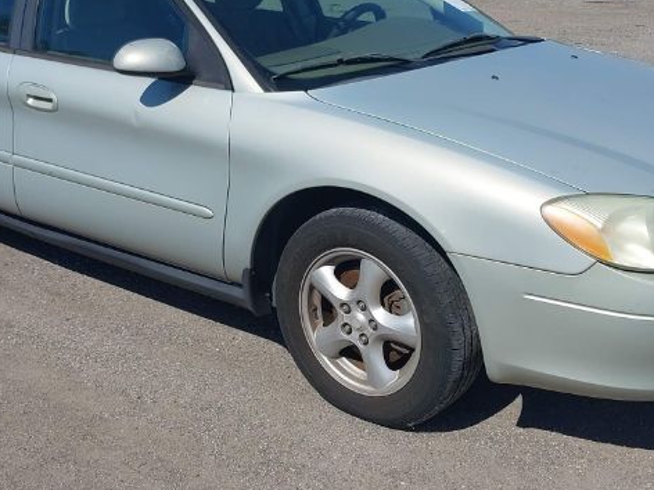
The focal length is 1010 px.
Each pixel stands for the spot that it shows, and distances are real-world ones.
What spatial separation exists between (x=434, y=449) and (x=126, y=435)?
1.01 meters

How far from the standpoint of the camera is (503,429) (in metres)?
3.39

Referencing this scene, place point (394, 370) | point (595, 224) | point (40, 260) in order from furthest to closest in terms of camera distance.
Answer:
point (40, 260), point (394, 370), point (595, 224)

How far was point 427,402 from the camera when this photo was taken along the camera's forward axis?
126 inches

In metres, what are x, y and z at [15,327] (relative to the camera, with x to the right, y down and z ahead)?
(-1.28, 0.34, 4.18)

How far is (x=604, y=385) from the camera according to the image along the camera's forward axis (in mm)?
2938

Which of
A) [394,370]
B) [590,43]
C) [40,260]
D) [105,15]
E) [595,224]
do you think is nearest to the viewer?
[595,224]

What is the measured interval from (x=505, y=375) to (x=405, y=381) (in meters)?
0.34

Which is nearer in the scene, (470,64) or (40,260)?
(470,64)

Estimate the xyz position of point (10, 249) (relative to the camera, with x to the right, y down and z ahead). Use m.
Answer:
(-1.57, 0.02, 5.03)

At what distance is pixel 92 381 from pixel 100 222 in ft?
2.07

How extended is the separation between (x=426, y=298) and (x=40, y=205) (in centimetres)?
189

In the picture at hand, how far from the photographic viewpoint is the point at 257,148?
3377mm

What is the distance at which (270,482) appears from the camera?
313 centimetres

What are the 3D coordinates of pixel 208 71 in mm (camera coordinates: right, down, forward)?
(-420, -617, 3559)

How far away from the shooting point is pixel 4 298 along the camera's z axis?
14.7 ft

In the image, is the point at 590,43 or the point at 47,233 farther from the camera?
the point at 590,43

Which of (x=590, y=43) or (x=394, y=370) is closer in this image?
(x=394, y=370)

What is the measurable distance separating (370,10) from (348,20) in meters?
0.17

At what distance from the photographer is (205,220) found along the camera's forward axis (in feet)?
11.8

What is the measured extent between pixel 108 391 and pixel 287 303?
760mm

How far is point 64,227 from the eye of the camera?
13.7 feet

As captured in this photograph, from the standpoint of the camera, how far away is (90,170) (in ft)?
12.8
